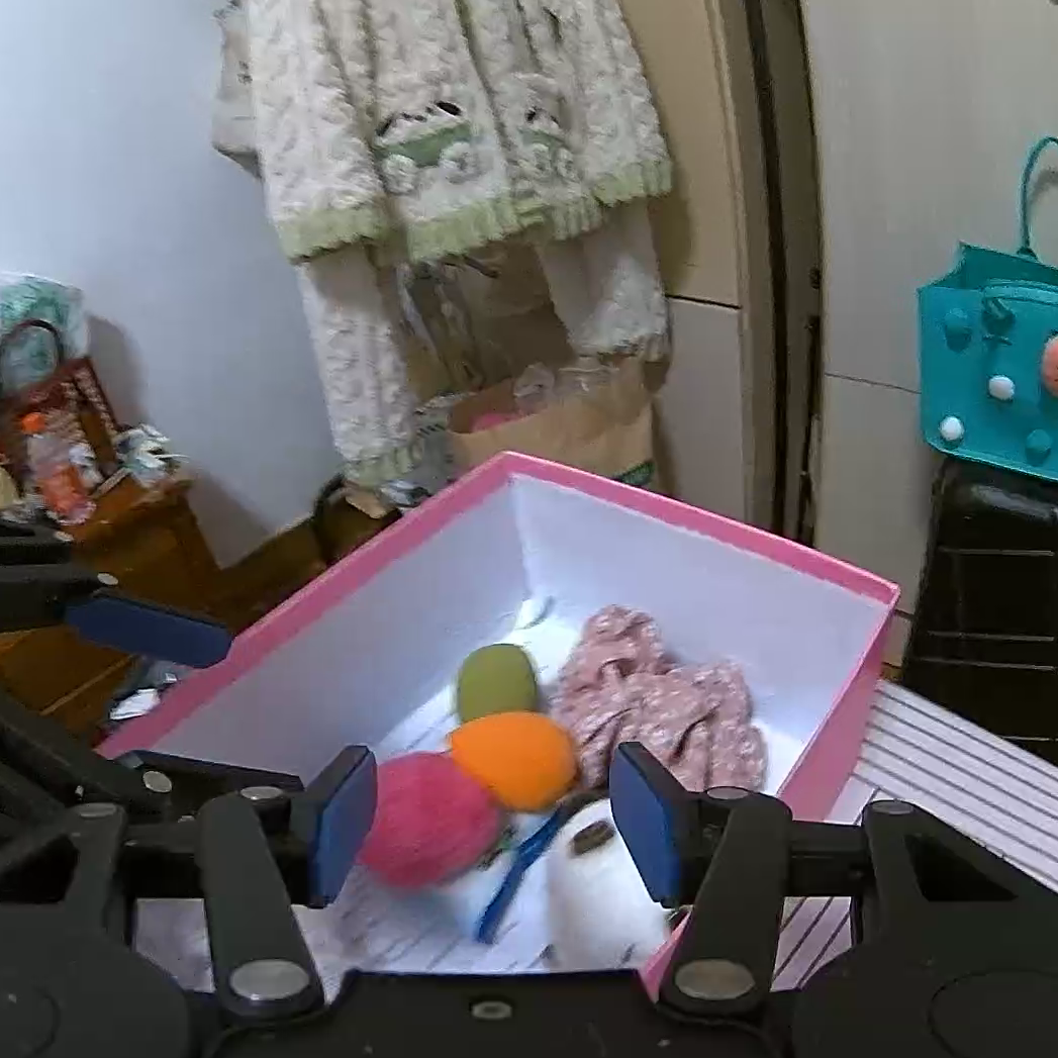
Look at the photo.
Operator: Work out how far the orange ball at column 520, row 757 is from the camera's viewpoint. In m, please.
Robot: 0.278
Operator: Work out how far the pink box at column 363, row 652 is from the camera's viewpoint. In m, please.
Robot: 0.335
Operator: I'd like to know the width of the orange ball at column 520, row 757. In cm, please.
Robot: 4.3
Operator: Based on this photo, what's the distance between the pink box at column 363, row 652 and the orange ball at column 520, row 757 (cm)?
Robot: 9.5
